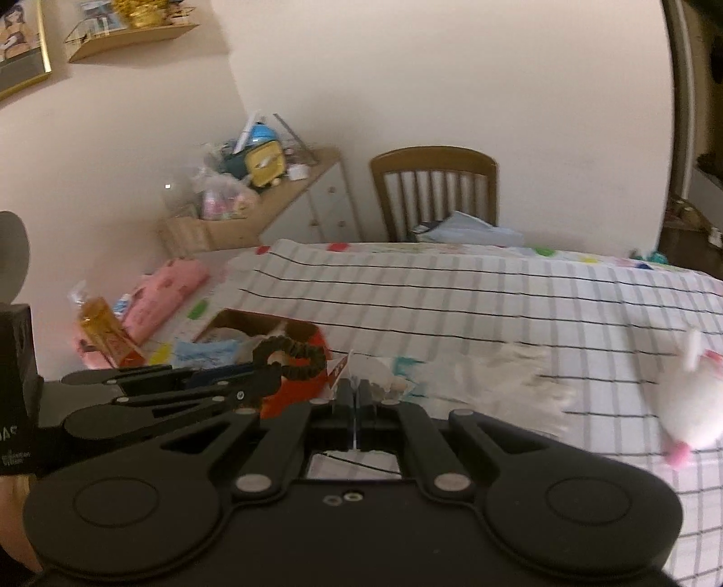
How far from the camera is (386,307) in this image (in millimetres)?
490

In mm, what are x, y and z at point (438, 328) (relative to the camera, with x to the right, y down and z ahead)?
(111, 26, 435)

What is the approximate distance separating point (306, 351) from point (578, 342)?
0.332 meters

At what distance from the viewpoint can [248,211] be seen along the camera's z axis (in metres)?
0.865

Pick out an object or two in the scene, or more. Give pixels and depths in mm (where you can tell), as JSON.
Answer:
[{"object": "white plush bunny", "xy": [693, 402]}, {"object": "red box", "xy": [296, 393]}, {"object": "white glove", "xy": [492, 374], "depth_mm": 311}, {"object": "yellow packet", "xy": [101, 330], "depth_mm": 443}]

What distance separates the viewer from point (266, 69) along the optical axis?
1.009 m

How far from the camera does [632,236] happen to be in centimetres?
95.7

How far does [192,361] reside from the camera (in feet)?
1.299

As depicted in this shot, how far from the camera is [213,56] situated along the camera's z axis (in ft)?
3.031

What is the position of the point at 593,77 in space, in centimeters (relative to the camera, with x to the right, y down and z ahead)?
(77.1, -74.3, 67.4)

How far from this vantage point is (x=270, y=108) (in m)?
1.121

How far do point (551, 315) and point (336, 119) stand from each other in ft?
3.412

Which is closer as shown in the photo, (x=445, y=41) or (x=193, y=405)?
(x=193, y=405)

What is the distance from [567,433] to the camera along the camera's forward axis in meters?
0.274

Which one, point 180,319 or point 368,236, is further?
point 368,236

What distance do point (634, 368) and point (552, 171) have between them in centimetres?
92.8

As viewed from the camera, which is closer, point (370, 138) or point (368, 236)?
point (370, 138)

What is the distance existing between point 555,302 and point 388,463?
0.313 m
